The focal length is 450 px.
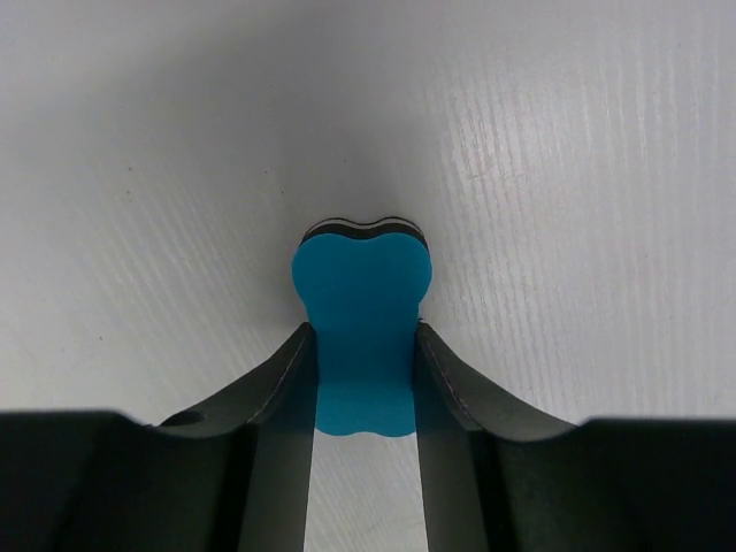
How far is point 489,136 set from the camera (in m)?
0.13

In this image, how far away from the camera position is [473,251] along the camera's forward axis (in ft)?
0.47

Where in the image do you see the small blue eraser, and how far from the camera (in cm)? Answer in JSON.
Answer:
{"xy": [362, 276], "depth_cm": 12.4}

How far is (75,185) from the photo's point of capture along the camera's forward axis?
134 mm

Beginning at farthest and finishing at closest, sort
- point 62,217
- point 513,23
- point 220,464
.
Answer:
point 62,217, point 513,23, point 220,464

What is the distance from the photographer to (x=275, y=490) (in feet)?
0.26

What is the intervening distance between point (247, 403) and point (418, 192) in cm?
8.0

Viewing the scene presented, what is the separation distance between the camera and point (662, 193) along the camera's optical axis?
5.30 inches

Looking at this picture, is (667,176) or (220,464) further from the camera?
(667,176)

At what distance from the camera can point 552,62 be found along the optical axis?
0.12 meters

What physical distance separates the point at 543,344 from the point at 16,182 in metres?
0.18

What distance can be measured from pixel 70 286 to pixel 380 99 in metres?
0.12

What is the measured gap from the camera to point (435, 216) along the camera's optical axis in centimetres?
13.8

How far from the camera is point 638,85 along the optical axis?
123 mm

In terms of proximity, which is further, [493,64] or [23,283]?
[23,283]

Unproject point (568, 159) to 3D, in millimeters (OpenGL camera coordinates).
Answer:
(58, 36, -131)

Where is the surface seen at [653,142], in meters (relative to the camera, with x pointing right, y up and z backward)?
(0.082, 0.041, -0.129)

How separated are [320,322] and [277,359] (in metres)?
0.02
